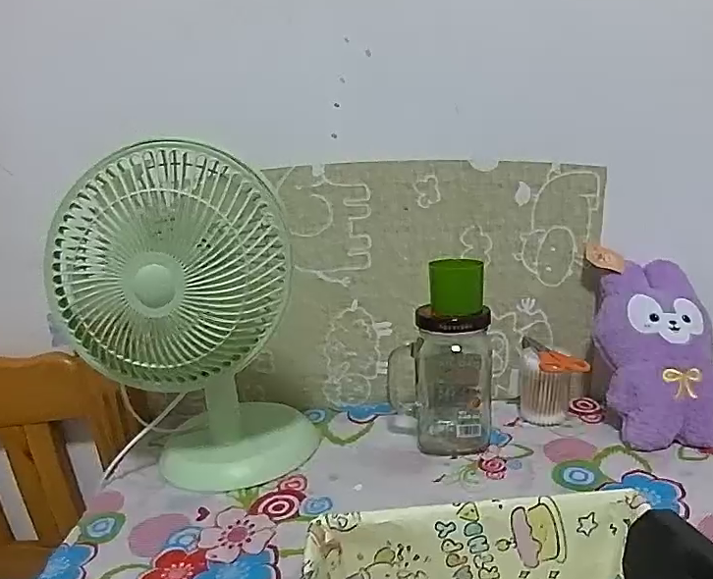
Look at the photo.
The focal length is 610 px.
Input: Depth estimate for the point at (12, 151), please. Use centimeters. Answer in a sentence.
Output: From where the picture was taken, the point at (12, 151) is about 67.6 centimeters away.
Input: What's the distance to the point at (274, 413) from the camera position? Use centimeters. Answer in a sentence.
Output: The point at (274, 413) sits 66.0 centimeters from the camera.
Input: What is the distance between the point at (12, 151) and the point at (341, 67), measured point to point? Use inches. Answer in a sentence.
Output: The vector from the point at (12, 151) to the point at (341, 67) has a length of 16.5 inches.
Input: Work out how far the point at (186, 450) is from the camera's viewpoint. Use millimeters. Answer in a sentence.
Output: The camera sees the point at (186, 450) at a depth of 595 millimeters.
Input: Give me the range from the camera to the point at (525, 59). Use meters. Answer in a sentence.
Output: The camera is separated from the point at (525, 59) by 0.630 meters.
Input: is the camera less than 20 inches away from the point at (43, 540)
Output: No
